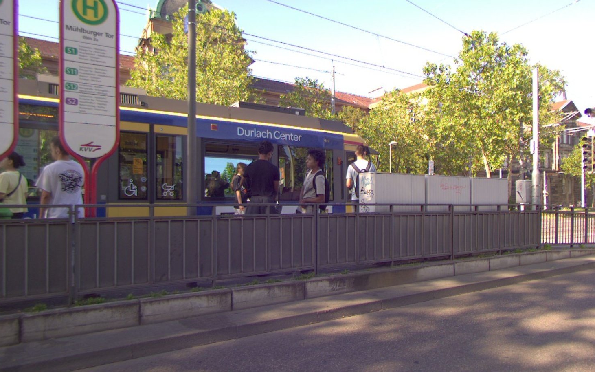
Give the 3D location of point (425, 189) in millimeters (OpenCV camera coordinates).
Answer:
(2187, 60, 6768)

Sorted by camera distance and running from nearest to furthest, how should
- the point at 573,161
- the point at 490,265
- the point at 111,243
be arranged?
the point at 111,243 → the point at 490,265 → the point at 573,161

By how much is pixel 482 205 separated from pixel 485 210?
12 cm

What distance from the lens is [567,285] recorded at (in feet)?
21.0

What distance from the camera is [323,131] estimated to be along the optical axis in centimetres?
1011

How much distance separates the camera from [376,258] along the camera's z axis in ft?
19.7

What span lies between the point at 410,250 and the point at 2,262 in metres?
5.26

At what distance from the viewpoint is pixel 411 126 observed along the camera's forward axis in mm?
39416

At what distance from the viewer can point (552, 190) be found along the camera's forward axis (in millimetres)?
71309

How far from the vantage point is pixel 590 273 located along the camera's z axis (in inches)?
287

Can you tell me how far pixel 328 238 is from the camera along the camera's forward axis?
18.3 ft

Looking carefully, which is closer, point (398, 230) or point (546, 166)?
point (398, 230)

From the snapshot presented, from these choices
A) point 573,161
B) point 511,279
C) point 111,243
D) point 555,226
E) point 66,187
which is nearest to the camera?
point 111,243

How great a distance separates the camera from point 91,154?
4.25 meters

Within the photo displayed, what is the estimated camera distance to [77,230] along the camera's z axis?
4010 mm

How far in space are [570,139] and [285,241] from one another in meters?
87.3

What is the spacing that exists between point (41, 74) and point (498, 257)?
892 cm

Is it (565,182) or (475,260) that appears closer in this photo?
(475,260)

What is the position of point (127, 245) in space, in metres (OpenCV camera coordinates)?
(-1.78, 0.61, 4.27)

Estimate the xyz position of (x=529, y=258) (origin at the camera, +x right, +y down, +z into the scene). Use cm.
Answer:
(470, 141, 793)

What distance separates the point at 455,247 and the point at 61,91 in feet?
20.5

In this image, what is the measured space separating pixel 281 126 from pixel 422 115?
1083 inches

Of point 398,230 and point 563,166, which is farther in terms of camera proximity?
point 563,166
